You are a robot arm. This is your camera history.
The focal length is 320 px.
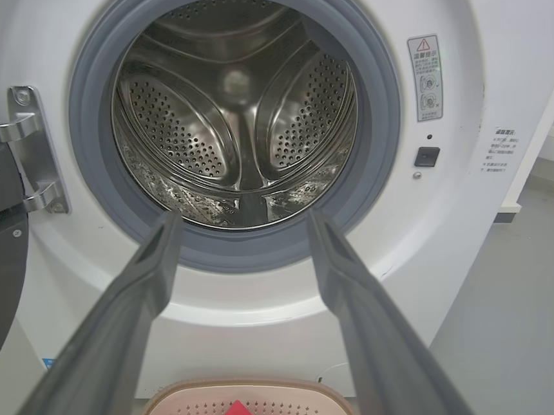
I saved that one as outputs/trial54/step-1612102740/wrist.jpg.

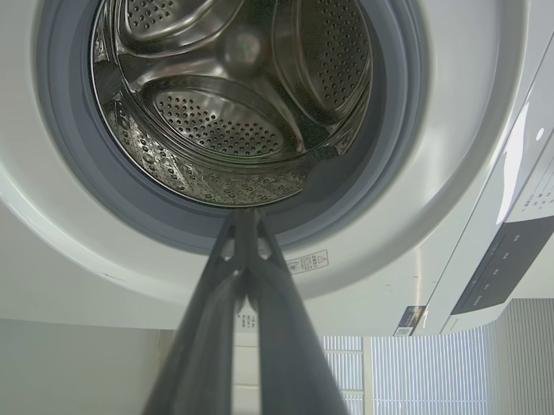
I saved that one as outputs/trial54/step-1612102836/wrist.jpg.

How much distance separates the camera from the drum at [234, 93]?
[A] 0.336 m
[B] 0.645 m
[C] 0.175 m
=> [B]
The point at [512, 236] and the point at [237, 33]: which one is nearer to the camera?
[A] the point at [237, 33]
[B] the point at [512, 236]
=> [B]
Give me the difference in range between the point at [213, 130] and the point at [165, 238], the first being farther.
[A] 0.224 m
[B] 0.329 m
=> [B]
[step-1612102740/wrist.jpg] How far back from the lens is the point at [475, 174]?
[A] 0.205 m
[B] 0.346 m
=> [B]
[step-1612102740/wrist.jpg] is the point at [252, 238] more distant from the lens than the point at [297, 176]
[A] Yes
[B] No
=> [B]
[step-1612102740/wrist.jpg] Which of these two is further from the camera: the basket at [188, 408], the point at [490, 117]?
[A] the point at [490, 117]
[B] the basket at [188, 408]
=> [B]
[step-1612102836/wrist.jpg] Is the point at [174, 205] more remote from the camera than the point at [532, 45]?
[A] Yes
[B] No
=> [A]
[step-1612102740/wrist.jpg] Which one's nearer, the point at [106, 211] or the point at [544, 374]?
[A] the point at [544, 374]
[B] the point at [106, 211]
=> [B]
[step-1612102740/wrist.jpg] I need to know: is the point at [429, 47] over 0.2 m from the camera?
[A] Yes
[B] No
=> [A]
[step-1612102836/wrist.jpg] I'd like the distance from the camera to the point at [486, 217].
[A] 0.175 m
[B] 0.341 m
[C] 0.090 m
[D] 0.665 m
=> [B]
